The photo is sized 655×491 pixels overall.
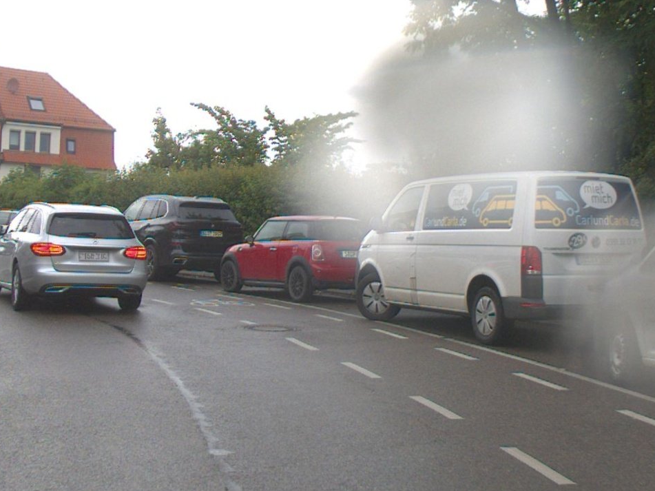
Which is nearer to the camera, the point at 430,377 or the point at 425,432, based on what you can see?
the point at 425,432

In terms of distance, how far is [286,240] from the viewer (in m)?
19.7

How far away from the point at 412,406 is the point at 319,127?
21859mm

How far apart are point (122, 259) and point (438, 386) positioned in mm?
6073

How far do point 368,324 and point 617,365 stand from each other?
5904mm

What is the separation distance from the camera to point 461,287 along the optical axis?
13738mm

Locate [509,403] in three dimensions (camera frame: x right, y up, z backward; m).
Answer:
(1.52, -1.25, -9.32)

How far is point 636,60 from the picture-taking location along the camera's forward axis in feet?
56.1

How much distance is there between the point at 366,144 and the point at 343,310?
17.9 m

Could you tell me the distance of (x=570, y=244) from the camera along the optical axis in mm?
12621

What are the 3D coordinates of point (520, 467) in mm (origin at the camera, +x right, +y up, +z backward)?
(1191, -1305, -6931)

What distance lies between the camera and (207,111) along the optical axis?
123 ft

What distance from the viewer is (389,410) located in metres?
8.90

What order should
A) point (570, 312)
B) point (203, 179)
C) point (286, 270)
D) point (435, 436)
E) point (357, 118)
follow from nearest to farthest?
point (435, 436)
point (570, 312)
point (286, 270)
point (203, 179)
point (357, 118)

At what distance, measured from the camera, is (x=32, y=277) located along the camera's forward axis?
48.8 feet

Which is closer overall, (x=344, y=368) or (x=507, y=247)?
(x=344, y=368)

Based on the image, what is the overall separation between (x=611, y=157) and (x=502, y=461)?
13627 millimetres

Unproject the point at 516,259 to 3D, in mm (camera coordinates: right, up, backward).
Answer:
(2158, -157, -12698)

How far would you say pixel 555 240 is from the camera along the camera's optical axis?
1257 cm

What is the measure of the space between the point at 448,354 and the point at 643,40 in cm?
715

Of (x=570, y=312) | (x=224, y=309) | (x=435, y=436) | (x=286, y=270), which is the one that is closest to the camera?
(x=435, y=436)

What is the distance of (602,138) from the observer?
20648 mm

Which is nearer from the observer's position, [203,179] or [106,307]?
[106,307]
